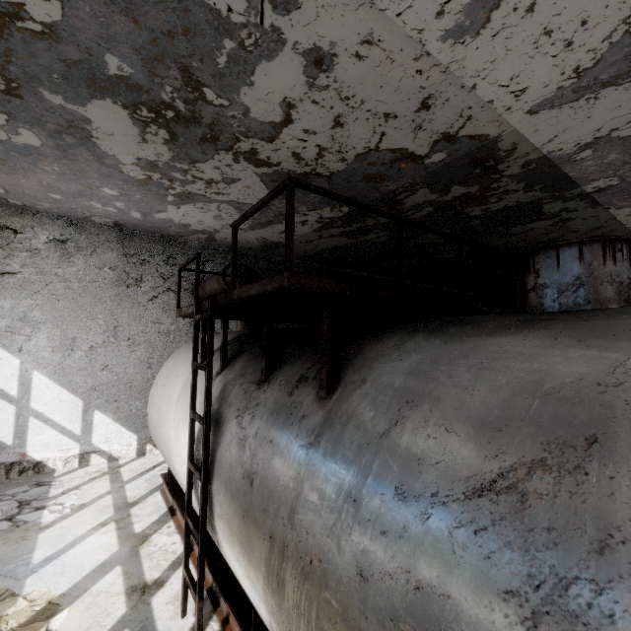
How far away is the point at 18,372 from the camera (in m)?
8.07

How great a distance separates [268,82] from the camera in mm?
4184

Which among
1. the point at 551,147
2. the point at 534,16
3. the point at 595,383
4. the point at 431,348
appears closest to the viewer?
the point at 595,383

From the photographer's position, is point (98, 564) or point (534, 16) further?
point (98, 564)

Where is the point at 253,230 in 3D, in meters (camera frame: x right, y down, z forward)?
(-1.90, -2.63, 9.73)

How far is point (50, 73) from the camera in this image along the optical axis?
161 inches

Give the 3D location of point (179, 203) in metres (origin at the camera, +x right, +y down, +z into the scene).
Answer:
(-3.40, -2.81, 7.91)

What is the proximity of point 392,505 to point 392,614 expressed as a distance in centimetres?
43

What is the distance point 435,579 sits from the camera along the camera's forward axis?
1.34 m

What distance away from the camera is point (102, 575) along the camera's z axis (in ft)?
15.4

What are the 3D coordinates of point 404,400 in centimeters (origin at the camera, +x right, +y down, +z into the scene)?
(56, 53, 197)

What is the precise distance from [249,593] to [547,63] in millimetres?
6581

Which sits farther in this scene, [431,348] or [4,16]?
[4,16]

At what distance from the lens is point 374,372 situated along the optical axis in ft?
7.79

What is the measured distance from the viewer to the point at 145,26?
346cm

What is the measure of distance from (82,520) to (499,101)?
1010 centimetres

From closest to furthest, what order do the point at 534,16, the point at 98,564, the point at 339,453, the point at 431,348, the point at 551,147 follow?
1. the point at 339,453
2. the point at 431,348
3. the point at 534,16
4. the point at 98,564
5. the point at 551,147

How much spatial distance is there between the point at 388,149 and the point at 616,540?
588 centimetres

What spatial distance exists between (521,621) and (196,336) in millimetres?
3781

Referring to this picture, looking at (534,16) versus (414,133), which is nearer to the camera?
(534,16)

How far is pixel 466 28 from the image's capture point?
344 cm

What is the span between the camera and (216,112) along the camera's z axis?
4.76 metres

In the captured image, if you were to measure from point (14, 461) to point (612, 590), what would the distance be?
37.2 feet
